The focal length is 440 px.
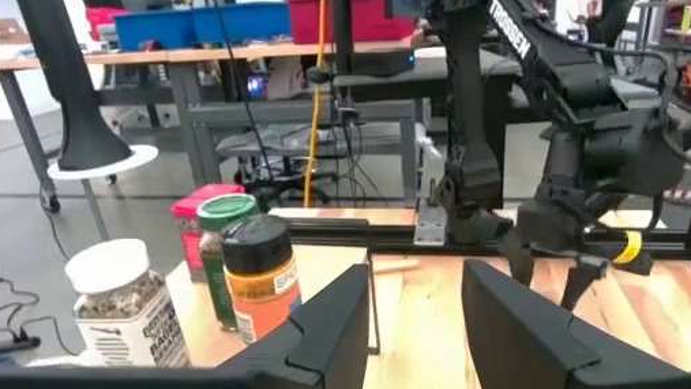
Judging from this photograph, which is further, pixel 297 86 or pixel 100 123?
pixel 297 86

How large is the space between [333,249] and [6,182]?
4217 mm

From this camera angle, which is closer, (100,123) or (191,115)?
(100,123)

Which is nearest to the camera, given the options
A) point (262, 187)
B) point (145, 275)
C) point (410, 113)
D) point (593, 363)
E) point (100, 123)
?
point (593, 363)

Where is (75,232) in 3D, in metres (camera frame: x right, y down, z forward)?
(-1.653, 0.236, 2.839)

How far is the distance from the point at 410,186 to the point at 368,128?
1.355 feet

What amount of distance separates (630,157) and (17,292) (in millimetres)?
2676

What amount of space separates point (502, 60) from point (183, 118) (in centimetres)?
200.8

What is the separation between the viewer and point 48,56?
1689 mm

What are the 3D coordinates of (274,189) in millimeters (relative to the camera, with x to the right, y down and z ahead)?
(-466, -36, 3010)

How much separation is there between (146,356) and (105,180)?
3.831 metres

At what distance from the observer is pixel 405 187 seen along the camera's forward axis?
2.498 m

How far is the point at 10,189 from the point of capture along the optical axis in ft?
11.766

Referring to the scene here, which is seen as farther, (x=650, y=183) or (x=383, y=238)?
(x=383, y=238)

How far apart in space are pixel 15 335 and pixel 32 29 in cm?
121.0

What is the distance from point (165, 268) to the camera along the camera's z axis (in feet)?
7.552

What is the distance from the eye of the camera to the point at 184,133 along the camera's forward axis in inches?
104.82

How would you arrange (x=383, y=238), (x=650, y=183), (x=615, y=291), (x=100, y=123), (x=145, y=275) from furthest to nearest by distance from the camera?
(x=100, y=123)
(x=383, y=238)
(x=615, y=291)
(x=650, y=183)
(x=145, y=275)

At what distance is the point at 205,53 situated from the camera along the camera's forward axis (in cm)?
239.7

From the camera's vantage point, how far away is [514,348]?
0.073m

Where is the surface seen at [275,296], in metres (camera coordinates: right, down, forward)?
(-0.045, 0.067, 0.291)

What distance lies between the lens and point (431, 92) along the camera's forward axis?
119.2cm

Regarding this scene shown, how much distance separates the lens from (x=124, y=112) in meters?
3.713
